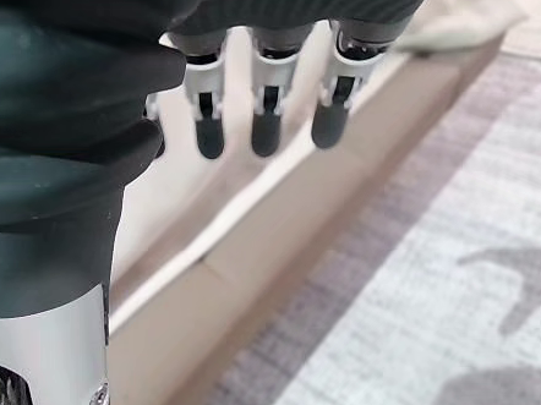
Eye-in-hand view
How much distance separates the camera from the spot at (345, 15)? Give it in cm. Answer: 11.6 cm
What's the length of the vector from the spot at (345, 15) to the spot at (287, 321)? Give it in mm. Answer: 480 mm
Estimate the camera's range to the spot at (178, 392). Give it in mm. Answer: 301 mm
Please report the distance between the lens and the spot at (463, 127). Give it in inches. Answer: 30.2 in
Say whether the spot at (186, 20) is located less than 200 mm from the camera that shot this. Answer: yep
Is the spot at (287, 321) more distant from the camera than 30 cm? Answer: yep
